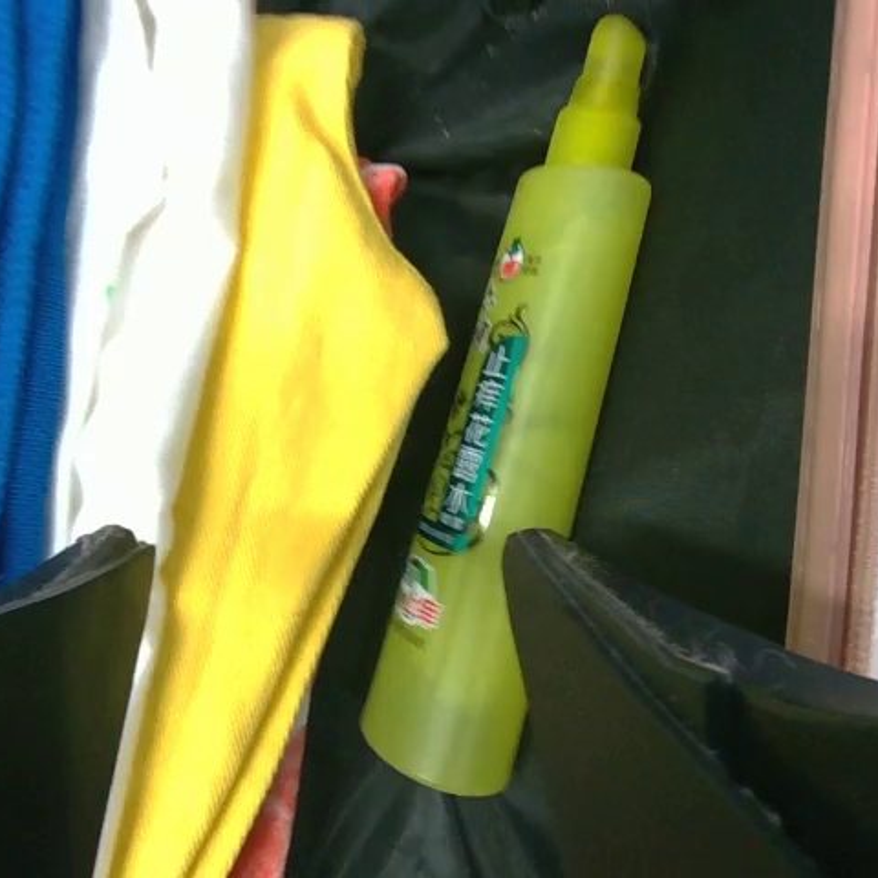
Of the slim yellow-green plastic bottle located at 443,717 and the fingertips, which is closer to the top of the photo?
the fingertips
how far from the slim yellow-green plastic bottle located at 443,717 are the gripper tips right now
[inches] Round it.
4 inches
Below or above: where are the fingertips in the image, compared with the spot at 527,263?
below
